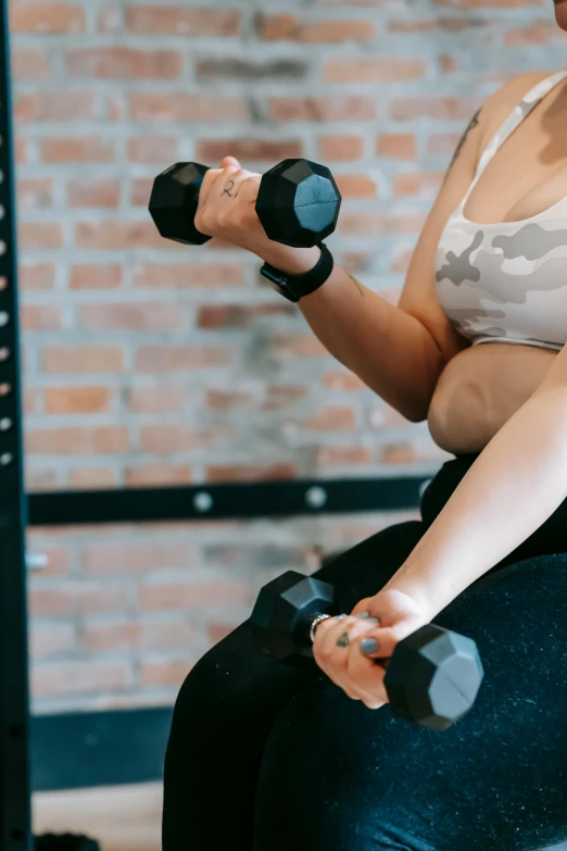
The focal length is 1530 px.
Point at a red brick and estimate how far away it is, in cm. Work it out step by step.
Position in the image: (313, 29)
Endpoints: (256, 26), (375, 32)
Span in the image = √((375 - 256)² + (32 - 26)²) = 119 px
Physical span ≈ 19.6 cm
Distance from the camera = focal length · physical span / span in the image = 1530 · 19.6 / 119 = 252.0 cm
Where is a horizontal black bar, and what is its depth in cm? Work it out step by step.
Position in the image: (224, 502)
Endpoints: (28, 509), (416, 492)
Span in the image = √((416 - 28)² + (509 - 492)²) = 388 px
Physical span ≈ 66.6 cm
Distance from the camera = focal length · physical span / span in the image = 1530 · 66.6 / 388 = 262.6 cm
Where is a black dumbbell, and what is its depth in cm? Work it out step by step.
Position in the image: (411, 668)
Endpoints: (256, 601), (476, 695)
Span in the image = √((476 - 256)² + (695 - 601)²) = 239 px
Physical span ≈ 20.4 cm
Distance from the camera = focal length · physical span / span in the image = 1530 · 20.4 / 239 = 130.6 cm
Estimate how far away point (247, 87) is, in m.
2.530
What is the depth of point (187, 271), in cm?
256.4
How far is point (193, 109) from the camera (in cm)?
252.2
